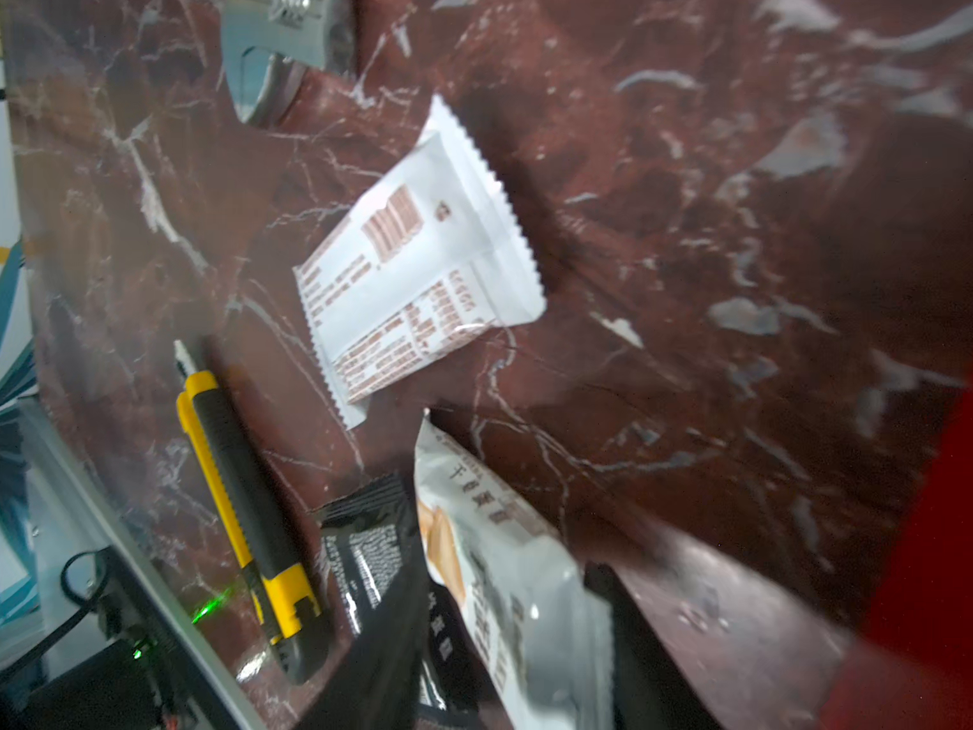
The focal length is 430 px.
1. distance gripper fingertips→the orange-print packet at (498, 582)? [centimetres] A rough figure will do.
1 centimetre.
